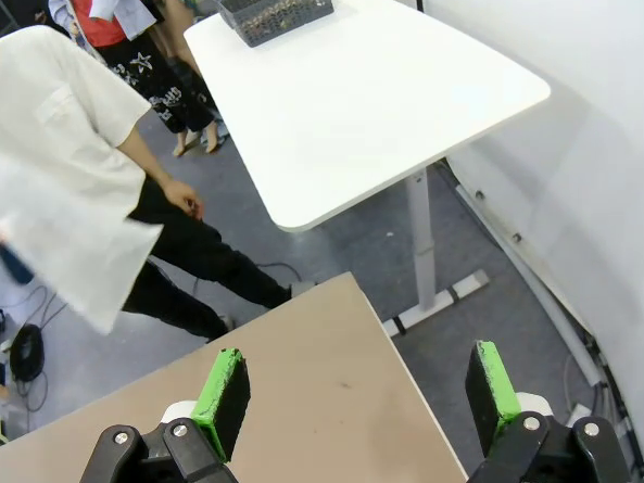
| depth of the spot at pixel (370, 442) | 37.9cm |
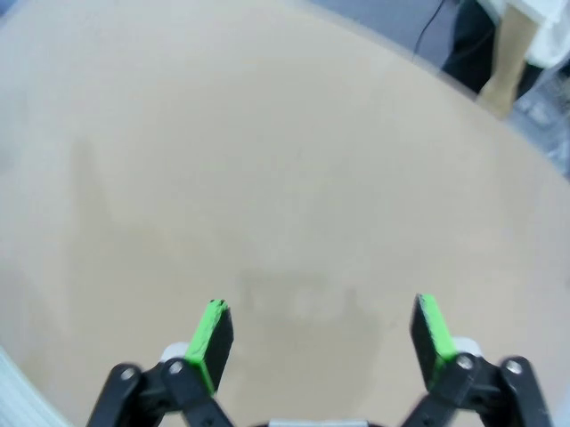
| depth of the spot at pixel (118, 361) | 25.9cm |
